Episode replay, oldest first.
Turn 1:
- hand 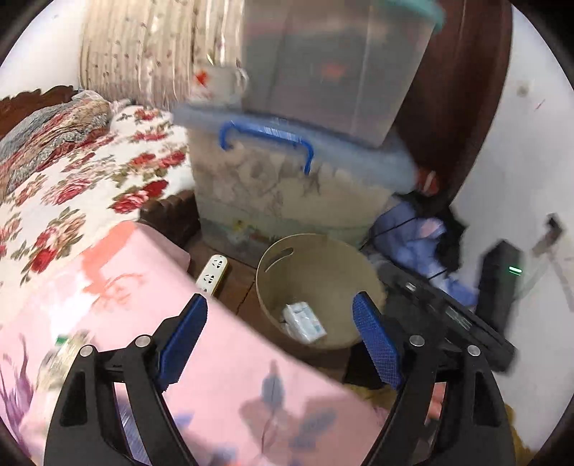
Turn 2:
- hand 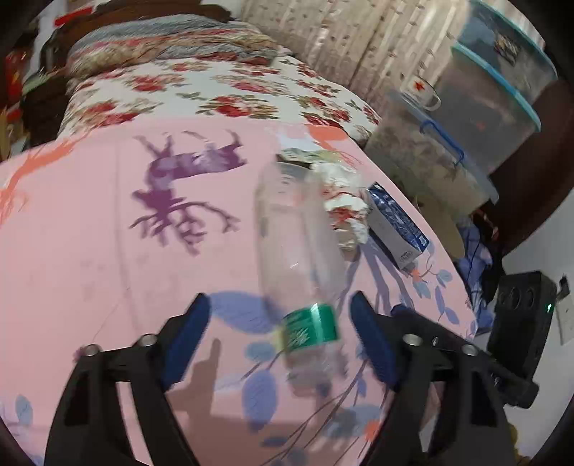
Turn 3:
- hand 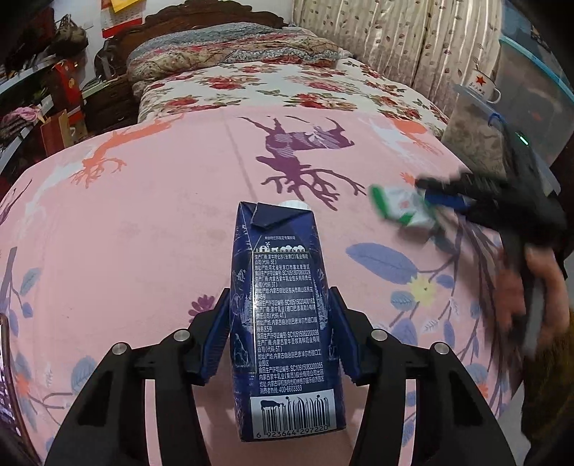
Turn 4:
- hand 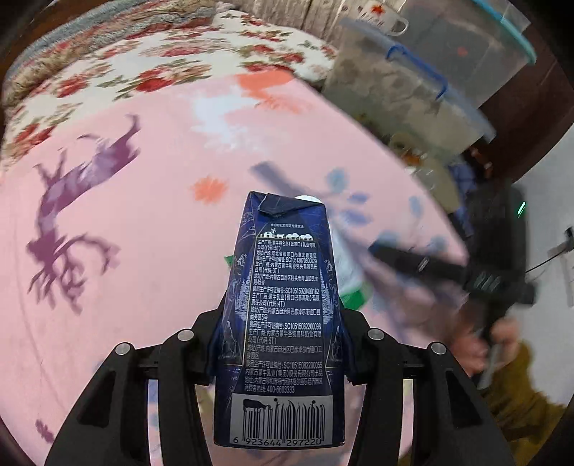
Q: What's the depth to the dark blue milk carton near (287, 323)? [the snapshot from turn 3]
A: approx. 8.8 centimetres
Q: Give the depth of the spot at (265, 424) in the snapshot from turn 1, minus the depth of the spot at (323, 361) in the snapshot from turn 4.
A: 10.4 centimetres
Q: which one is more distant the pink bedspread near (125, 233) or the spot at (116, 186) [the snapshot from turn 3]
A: the spot at (116, 186)
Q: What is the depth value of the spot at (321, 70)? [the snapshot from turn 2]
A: approx. 120.2 centimetres
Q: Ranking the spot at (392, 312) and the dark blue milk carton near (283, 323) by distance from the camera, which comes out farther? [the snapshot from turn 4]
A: the spot at (392, 312)
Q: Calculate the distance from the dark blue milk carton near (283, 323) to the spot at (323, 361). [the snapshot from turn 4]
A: approx. 2.1 centimetres
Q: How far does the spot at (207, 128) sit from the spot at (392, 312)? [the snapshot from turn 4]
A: approx. 29.2 centimetres
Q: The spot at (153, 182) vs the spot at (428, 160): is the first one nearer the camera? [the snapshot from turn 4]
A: yep
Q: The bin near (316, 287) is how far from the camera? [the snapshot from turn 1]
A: approx. 47.2 centimetres
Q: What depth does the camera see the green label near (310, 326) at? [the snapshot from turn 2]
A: approx. 14.0 centimetres
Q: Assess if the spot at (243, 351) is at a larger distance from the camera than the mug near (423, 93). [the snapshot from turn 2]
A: nope
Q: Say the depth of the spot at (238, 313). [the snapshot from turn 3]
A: approx. 9.0 centimetres
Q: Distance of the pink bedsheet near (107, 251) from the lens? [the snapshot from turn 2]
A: approx. 15.8 centimetres
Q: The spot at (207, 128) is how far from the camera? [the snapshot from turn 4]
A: approx. 23.4 centimetres
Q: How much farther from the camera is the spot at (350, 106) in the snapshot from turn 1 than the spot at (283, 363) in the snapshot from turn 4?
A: 24.5 centimetres
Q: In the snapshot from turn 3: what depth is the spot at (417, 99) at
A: approx. 87.6 centimetres
